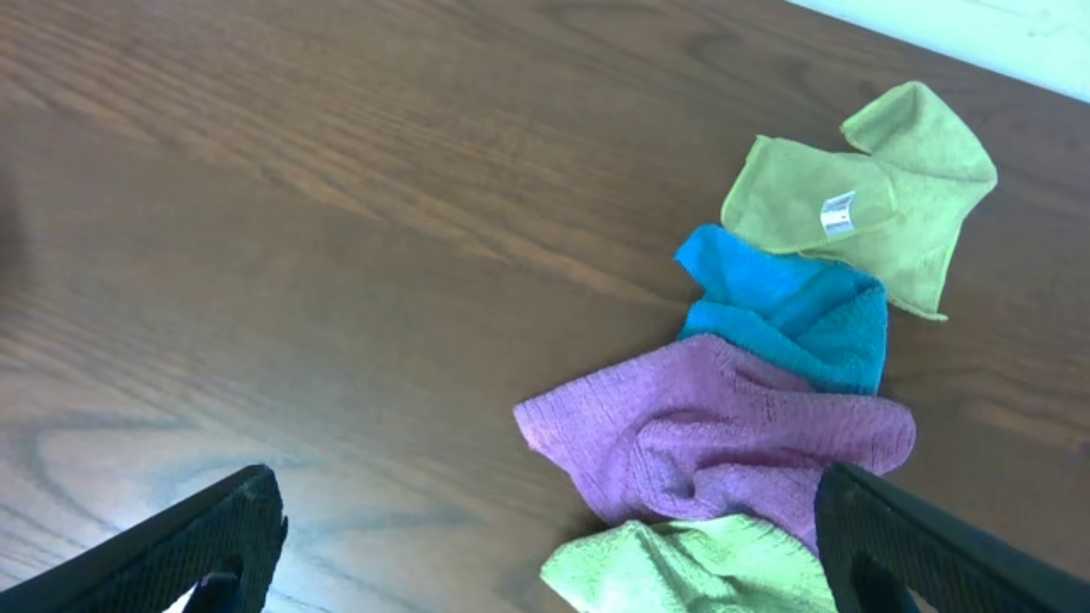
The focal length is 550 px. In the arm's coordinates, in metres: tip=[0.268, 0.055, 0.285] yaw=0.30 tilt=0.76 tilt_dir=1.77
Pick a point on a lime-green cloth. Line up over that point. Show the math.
Lime-green cloth: pixel (724, 564)
Going straight down, the gripper lands at: (496, 496)
Error right in the image ≈ 0.136 m
Error up in the image ≈ -0.038 m
Image right, in the arm's axes = (cos(yaw), sin(yaw)) = (cos(0.30), sin(0.30)) = (0.955, 0.296)
Image up, in the arm's axes = (-sin(yaw), cos(yaw)) = (-0.296, 0.955)
Move = error right × image right + error up × image up = 0.136 × (0.955, 0.296) + (-0.038) × (-0.296, 0.955) = (0.141, 0.004) m
New position = tip + move = (0.268, 0.055) + (0.141, 0.004) = (0.409, 0.059) m
Distance to move = √(0.141² + 0.004²) = 0.141 m
Lined up before the move (within 0.02 m)? 0.141 ≥ 0.02, so no
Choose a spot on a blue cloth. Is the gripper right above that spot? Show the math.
Blue cloth: pixel (792, 305)
Going straight down, the gripper lands at: (496, 496)
Error right in the image ≈ 0.215 m
Error up in the image ≈ 0.136 m
Image right, in the arm's axes = (cos(yaw), sin(yaw)) = (cos(0.30), sin(0.30)) = (0.955, 0.296)
Image up, in the arm's axes = (-sin(yaw), cos(yaw)) = (-0.296, 0.955)
Move = error right × image right + error up × image up = 0.215 × (0.955, 0.296) + 0.136 × (-0.296, 0.955) = (0.165, 0.194) m
New position = tip + move = (0.268, 0.055) + (0.165, 0.194) = (0.433, 0.249) m
Distance to move = √(0.165² + 0.194²) = 0.255 m
Lined up (within 0.02 m)? 0.255 ≥ 0.02, so no
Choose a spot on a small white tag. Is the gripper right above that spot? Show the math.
Small white tag: pixel (838, 205)
Going straight down, the gripper lands at: (496, 496)
Error right in the image ≈ 0.249 m
Error up in the image ≈ 0.210 m
Image right, in the arm's axes = (cos(yaw), sin(yaw)) = (cos(0.30), sin(0.30)) = (0.955, 0.296)
Image up, in the arm's axes = (-sin(yaw), cos(yaw)) = (-0.296, 0.955)
Move = error right × image right + error up × image up = 0.249 × (0.955, 0.296) + 0.210 × (-0.296, 0.955) = (0.176, 0.274) m
New position = tip + move = (0.268, 0.055) + (0.176, 0.274) = (0.444, 0.329) m
Distance to move = √(0.176² + 0.274²) = 0.326 m
Lined up (within 0.02 m)? 0.326 ≥ 0.02, so no
